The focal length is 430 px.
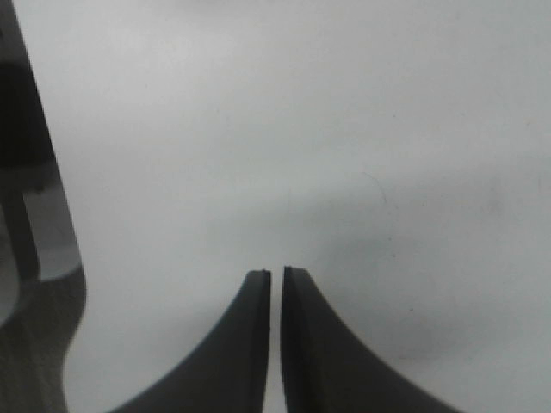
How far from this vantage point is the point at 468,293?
24.1 cm

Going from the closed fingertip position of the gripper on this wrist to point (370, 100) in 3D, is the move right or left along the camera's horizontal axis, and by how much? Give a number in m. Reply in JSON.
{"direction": "right", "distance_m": 0.050}

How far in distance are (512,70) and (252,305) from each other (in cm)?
20.3

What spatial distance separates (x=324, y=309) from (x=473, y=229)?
173 millimetres

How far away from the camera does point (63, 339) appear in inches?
9.31

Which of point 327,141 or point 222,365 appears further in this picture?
point 327,141

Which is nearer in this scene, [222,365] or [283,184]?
[222,365]

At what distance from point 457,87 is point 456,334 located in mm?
137

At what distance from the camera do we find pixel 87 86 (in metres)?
0.221

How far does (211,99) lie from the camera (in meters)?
0.224

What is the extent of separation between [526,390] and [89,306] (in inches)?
9.97

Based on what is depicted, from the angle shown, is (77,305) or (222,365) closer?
(222,365)

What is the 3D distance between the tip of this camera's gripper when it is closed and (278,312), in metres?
0.125

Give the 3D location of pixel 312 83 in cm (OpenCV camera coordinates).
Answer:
(1.9, -5.5, 22.4)

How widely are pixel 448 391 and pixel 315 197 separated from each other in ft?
0.450

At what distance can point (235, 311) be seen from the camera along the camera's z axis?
9.2 centimetres

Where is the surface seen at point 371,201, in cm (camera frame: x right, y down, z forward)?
(5.2, 0.7, 23.3)

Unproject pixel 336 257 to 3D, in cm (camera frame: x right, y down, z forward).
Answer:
(3.3, 3.7, 23.6)

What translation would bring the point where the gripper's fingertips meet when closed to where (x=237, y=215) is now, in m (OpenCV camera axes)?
(-0.021, -0.017, 0.111)

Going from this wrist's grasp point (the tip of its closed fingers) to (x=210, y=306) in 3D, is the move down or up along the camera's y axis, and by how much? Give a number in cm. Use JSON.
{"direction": "down", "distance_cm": 3.3}

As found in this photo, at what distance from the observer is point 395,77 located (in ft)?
0.737

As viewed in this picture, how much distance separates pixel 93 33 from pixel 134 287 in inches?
5.29

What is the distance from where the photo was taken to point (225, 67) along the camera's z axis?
0.222 m

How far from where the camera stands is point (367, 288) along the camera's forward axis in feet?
0.784

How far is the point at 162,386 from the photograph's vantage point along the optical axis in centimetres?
6.6
